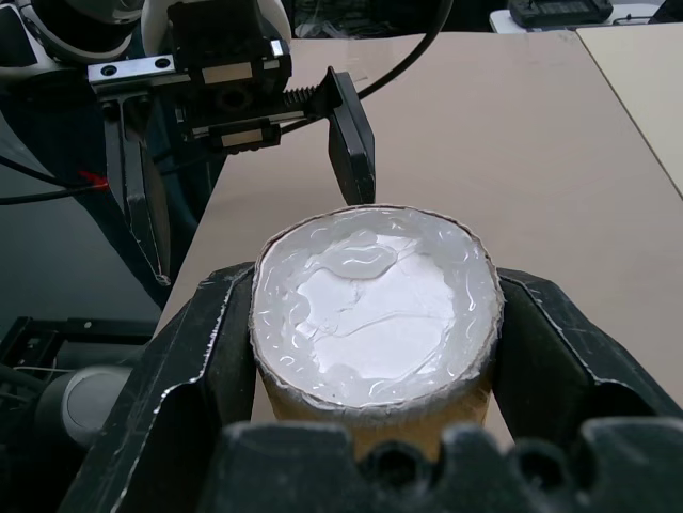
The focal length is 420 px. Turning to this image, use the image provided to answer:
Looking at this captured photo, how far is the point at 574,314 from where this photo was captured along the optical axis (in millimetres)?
70

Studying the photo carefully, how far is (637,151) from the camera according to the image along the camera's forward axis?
1.213 feet

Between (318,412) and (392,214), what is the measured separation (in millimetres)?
51

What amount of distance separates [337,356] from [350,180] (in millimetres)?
98

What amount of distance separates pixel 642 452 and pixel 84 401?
435mm

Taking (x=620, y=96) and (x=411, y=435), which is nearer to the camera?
(x=411, y=435)

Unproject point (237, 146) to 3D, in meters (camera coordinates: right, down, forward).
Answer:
(-0.046, -0.052, 0.200)

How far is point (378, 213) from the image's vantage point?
104 millimetres

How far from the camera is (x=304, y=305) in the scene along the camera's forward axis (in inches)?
3.52

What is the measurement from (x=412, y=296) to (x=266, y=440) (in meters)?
0.046

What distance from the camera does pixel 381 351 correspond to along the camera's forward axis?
82 mm

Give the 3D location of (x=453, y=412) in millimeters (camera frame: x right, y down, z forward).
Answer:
(21, 28, 75)

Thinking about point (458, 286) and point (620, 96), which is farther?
point (620, 96)

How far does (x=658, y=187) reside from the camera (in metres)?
0.339

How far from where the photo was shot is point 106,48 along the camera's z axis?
0.963 ft

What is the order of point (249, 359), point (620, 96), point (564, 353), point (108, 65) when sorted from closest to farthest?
1. point (564, 353)
2. point (249, 359)
3. point (108, 65)
4. point (620, 96)

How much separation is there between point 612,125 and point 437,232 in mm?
399

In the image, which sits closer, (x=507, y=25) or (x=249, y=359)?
(x=249, y=359)

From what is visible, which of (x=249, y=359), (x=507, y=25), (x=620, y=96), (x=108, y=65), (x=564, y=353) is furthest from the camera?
(x=507, y=25)

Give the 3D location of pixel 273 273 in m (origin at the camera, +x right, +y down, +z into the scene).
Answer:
(-0.014, 0.004, 0.094)

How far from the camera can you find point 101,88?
157mm

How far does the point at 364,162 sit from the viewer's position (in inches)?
6.38
